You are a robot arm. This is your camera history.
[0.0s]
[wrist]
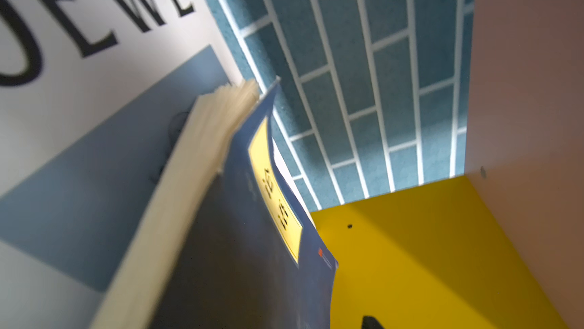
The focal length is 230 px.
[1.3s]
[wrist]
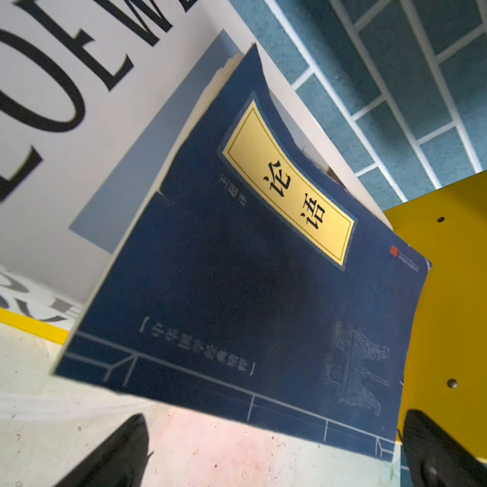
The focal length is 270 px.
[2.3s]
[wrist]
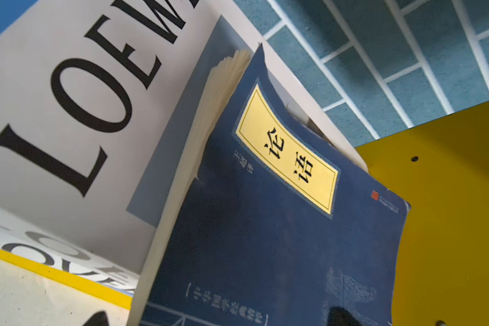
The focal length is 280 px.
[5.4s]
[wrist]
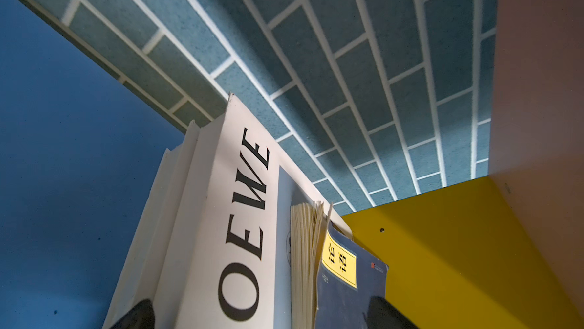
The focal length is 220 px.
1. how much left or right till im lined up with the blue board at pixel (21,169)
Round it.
Probably 0.14 meters left.
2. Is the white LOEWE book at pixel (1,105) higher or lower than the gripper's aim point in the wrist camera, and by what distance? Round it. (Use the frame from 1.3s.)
Approximately 0.09 meters up.
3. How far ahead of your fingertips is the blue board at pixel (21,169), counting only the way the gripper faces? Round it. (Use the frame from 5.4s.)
Roughly 0.06 meters ahead of the tips.
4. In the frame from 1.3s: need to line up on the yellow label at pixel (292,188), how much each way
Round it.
0.01 meters right and 0.06 meters up in the tool frame.
